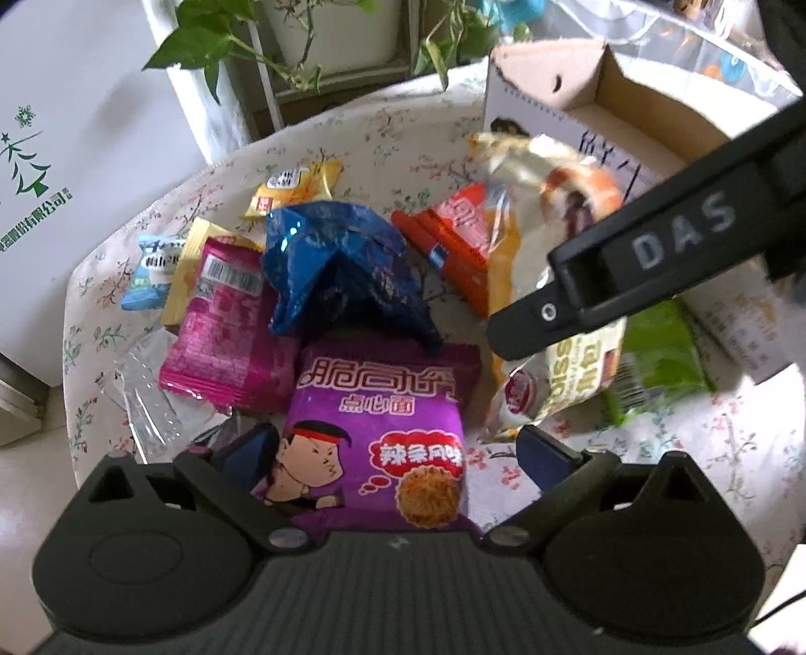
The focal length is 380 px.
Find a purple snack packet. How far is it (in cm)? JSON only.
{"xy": [377, 429], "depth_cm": 13.2}
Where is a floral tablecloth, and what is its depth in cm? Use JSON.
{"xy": [404, 132], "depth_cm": 30.6}
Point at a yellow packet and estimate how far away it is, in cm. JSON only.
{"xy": [297, 186], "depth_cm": 25.2}
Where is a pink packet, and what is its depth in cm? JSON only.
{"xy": [221, 322], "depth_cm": 15.7}
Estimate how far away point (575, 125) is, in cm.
18.8
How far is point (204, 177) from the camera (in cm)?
30.4
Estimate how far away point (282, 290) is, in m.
0.17
